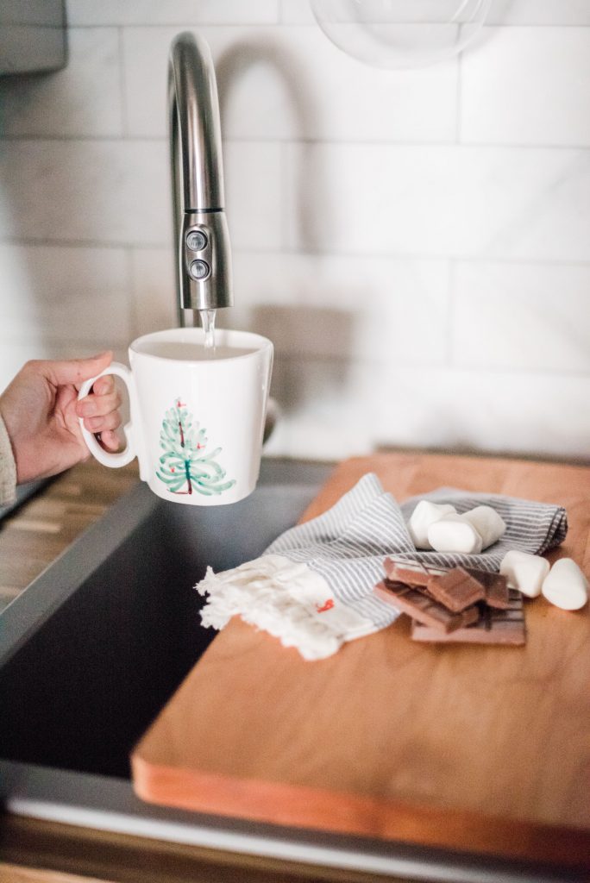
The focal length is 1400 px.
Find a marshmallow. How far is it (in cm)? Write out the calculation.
Pixel: (454, 535)
Endpoints: (429, 529), (480, 541)
Span in pixels = √((480 − 429)² + (541 − 529)²) = 52 px
Real span ≈ 3.5 cm
Distance = focal length × real span ÷ span in pixels = 1400 × 3.5 ÷ 52 = 94.2 cm
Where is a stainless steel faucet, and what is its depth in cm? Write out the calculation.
Pixel: (197, 179)
Endpoints: (186, 31), (205, 309)
Span in pixels = √((205 − 186)² + (309 − 31)²) = 279 px
Real span ≈ 19.2 cm
Distance = focal length × real span ÷ span in pixels = 1400 × 19.2 ÷ 279 = 96.3 cm
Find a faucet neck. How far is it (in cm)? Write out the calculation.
Pixel: (194, 126)
Endpoints: (187, 31), (201, 211)
Span in pixels = √((201 − 187)² + (211 − 31)²) = 181 px
Real span ≈ 12.5 cm
Distance = focal length × real span ÷ span in pixels = 1400 × 12.5 ÷ 181 = 96.7 cm
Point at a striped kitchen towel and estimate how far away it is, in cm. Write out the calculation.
Pixel: (353, 563)
Endpoints: (201, 614), (561, 508)
Span in pixels = √((561 − 201)² + (614 − 508)²) = 375 px
Real span ≈ 24.1 cm
Distance = focal length × real span ÷ span in pixels = 1400 × 24.1 ÷ 375 = 90.0 cm
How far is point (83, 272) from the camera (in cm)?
124.7
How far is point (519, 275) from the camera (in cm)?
114.7
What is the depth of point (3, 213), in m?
1.243
